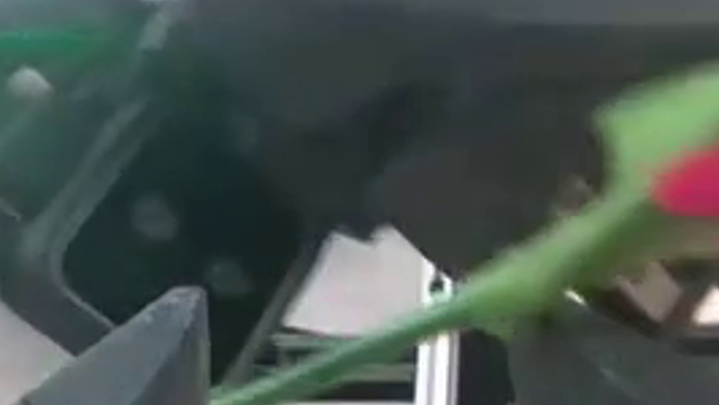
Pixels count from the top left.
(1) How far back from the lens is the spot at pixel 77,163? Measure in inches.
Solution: about 6.1 in
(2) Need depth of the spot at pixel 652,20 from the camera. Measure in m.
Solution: about 0.093 m
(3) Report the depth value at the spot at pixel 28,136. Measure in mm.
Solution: about 158 mm
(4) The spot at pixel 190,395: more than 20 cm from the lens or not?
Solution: no
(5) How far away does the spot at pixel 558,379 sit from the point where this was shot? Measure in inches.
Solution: about 3.9 in
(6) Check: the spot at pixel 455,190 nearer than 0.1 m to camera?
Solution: no
